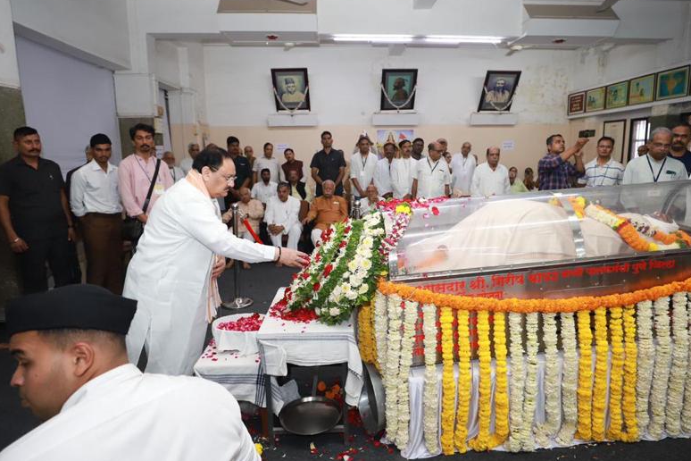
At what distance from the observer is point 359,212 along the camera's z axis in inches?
170

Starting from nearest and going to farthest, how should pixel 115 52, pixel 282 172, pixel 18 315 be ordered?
pixel 18 315 < pixel 115 52 < pixel 282 172

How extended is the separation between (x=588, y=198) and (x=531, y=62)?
8.47 m

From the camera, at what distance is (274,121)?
386 inches

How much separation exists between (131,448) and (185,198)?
1.76 metres

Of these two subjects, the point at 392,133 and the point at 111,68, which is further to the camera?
the point at 392,133

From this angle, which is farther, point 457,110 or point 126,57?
point 457,110

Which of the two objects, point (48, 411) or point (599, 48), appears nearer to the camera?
point (48, 411)

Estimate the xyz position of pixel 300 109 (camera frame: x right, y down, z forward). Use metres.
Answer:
(-1.04, -2.87, 9.94)

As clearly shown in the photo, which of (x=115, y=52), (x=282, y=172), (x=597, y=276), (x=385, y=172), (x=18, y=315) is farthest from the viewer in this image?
(x=282, y=172)

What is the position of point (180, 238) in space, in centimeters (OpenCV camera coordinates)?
(-99, 4, 263)

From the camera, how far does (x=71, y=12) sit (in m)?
5.63

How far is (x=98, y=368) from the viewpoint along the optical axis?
45.0 inches

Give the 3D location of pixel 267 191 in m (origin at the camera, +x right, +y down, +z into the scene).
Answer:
(-1.40, -0.72, 7.73)

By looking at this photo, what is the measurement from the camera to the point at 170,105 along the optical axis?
895cm

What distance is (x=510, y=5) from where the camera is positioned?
7.57 m

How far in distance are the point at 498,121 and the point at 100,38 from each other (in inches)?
325

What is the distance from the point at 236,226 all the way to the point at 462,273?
173 inches

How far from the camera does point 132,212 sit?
4866 millimetres

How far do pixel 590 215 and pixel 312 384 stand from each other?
2460mm

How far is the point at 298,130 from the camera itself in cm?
1001

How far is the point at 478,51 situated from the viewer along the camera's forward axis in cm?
983

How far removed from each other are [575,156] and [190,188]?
219 inches
